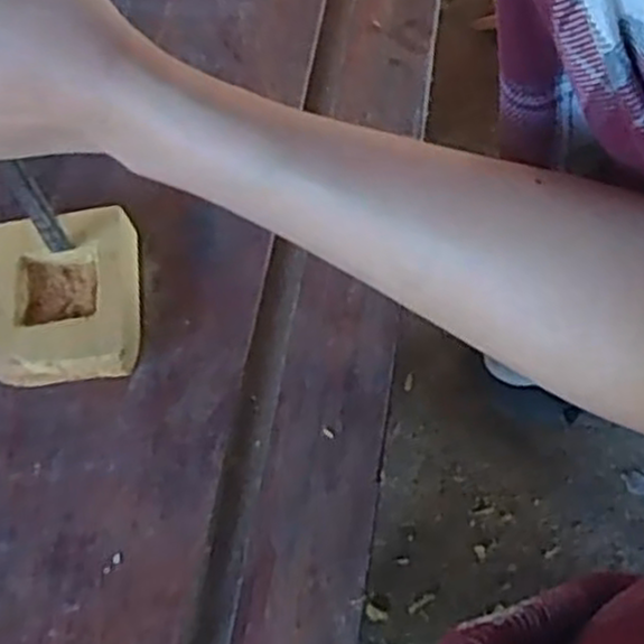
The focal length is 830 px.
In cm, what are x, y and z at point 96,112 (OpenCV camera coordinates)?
(-7.6, -7.2, 29.3)

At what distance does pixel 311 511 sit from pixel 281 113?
19.1 centimetres

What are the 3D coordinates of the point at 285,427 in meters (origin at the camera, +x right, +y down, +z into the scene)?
(-0.016, 0.050, 0.412)

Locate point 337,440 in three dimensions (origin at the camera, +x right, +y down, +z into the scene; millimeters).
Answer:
(9, 56, 405)

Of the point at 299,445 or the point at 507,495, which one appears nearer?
the point at 299,445

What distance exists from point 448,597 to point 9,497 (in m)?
0.276

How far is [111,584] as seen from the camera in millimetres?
393

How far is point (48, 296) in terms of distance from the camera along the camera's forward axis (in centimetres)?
43.5

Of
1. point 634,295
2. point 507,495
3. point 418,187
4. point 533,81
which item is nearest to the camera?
point 634,295

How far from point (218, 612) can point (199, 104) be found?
0.230 metres

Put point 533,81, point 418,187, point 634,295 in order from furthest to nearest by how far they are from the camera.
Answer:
point 533,81 > point 418,187 > point 634,295

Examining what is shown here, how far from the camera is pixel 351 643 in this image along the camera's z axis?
0.371 m

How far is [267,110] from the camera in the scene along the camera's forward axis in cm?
28.9

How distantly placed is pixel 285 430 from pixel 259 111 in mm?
175

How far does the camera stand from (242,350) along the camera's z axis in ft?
1.410

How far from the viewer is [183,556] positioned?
15.52 inches

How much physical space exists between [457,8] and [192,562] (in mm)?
567

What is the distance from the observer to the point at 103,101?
0.288 metres

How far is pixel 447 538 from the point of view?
22.12 inches

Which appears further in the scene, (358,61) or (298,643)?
(358,61)

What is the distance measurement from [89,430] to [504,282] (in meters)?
0.246

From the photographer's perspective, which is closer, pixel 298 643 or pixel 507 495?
pixel 298 643

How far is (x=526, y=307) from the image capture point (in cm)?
24.9
